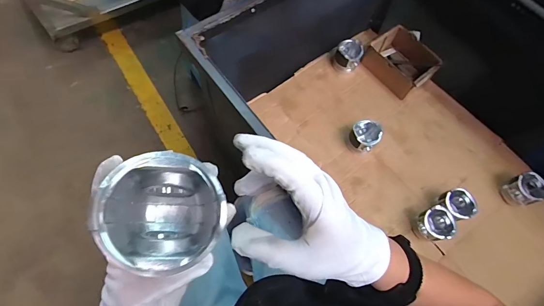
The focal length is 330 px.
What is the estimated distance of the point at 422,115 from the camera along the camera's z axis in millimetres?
1026

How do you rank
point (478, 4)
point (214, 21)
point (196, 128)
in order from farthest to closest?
point (196, 128)
point (478, 4)
point (214, 21)

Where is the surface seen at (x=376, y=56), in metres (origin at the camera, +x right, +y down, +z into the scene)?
(0.326, -0.299, 1.020)

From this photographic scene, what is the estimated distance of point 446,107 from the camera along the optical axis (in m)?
1.041

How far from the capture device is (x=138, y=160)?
0.223m

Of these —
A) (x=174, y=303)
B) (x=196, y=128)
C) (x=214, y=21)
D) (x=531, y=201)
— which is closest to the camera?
(x=174, y=303)

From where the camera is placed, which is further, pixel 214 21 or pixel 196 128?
pixel 196 128

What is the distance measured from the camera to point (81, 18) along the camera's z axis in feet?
4.157

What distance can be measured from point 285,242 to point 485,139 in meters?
0.937

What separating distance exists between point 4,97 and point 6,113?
3.20 inches

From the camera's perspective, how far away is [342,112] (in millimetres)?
1019

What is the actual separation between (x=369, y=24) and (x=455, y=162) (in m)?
0.551

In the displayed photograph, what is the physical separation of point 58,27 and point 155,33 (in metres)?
0.355

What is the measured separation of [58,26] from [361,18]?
112.2cm

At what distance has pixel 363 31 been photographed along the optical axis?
45.92 inches

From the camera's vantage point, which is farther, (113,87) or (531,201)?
(113,87)

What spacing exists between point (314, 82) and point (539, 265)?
832mm

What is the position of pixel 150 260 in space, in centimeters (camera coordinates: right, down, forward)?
(-7.9, 7.0, 21.4)

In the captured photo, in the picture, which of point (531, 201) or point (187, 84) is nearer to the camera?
point (531, 201)

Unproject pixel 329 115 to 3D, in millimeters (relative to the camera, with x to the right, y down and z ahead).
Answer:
(179, -115, 1013)

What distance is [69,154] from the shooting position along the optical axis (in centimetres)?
120.7

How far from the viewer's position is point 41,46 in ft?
4.524

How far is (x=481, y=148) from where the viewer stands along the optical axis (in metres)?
0.949
